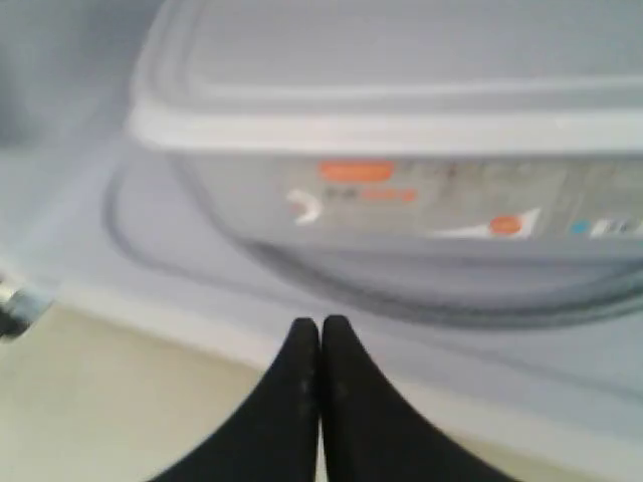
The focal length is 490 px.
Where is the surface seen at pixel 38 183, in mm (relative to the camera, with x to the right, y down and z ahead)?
(-114, -15, 202)

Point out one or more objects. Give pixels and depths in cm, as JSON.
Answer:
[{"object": "container", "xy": [402, 100], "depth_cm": 10.4}]

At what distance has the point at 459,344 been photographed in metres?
0.147

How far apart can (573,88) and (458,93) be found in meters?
0.022

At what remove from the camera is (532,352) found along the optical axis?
141 millimetres

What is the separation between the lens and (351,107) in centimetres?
10.6

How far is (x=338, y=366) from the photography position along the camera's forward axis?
0.091 metres

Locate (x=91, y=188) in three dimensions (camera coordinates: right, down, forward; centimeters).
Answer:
(-9.4, -1.3, 20.6)

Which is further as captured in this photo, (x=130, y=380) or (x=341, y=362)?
(x=130, y=380)

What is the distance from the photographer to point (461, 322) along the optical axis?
0.494 feet

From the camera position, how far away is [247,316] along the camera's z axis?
160 millimetres

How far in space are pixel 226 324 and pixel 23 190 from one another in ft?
0.346

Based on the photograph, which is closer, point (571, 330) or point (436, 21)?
point (436, 21)

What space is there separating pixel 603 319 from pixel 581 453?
0.130 feet

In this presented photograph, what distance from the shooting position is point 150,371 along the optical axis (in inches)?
8.02

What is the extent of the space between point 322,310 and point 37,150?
0.445ft

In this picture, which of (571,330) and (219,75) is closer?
(219,75)

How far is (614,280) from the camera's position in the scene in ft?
0.485
